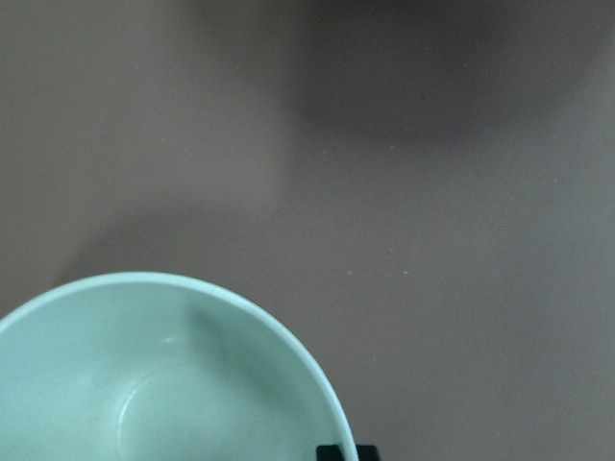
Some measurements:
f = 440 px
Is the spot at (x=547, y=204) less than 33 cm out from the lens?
Yep
